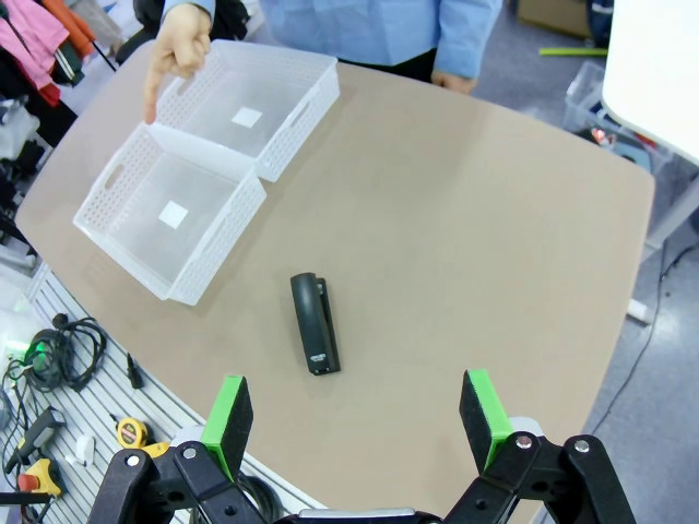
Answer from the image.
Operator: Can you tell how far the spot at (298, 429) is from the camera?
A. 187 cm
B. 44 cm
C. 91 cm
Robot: B
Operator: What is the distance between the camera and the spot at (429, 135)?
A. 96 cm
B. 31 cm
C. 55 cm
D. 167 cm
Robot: C
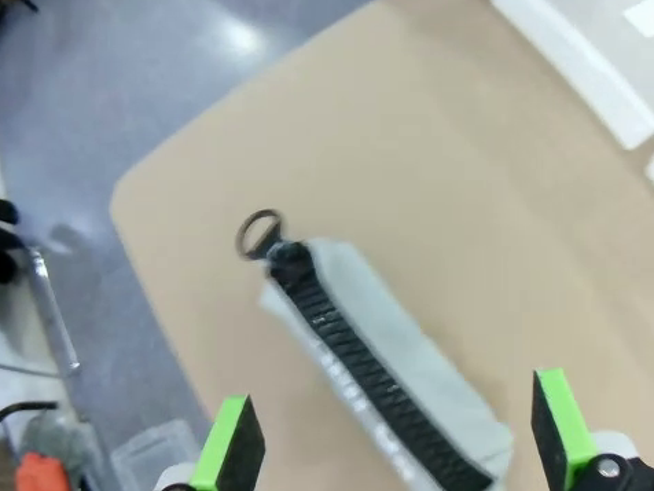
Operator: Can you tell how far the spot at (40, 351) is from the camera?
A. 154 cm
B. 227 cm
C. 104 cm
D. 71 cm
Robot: A
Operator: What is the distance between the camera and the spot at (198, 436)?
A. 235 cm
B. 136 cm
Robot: B
